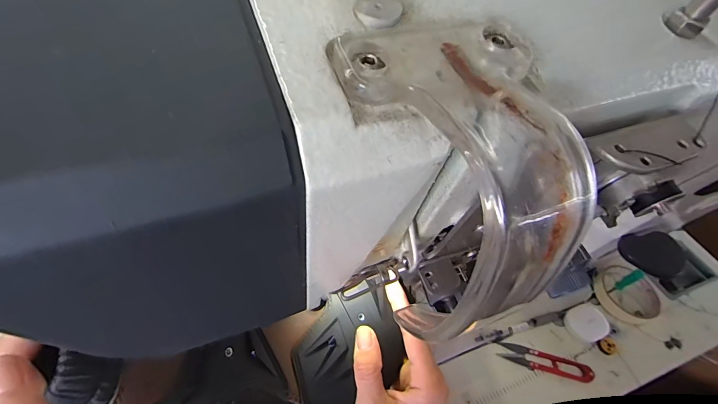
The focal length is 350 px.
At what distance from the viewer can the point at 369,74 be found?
77mm

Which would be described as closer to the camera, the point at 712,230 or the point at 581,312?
the point at 581,312

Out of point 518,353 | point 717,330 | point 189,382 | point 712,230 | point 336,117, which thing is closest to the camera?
point 336,117

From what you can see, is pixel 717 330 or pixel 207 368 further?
pixel 717 330

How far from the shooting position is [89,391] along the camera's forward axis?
166 millimetres

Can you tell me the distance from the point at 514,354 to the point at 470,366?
0.06m

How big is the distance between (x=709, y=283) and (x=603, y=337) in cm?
24.0

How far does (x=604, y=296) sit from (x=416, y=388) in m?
0.40

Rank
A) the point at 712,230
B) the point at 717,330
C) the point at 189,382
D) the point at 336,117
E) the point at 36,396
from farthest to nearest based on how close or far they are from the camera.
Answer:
1. the point at 712,230
2. the point at 717,330
3. the point at 189,382
4. the point at 36,396
5. the point at 336,117

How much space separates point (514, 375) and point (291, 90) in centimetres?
49.7

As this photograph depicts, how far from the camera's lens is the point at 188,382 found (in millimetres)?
203

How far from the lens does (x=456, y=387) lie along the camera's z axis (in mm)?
435

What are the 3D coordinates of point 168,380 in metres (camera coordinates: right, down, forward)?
(-0.105, 0.098, 0.192)

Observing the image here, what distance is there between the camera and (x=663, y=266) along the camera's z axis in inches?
12.53

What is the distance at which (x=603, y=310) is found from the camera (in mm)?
506

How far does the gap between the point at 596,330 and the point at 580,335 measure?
0.075ft

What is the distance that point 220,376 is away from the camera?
0.22 m

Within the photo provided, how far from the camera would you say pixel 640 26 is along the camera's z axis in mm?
113

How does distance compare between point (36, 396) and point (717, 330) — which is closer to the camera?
point (36, 396)

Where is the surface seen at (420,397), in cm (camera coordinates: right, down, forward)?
(4.6, 14.5, 25.9)

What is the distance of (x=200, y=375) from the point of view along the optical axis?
209 millimetres

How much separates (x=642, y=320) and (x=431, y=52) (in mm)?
601

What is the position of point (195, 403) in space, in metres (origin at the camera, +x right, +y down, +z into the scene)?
(-0.098, 0.120, 0.209)
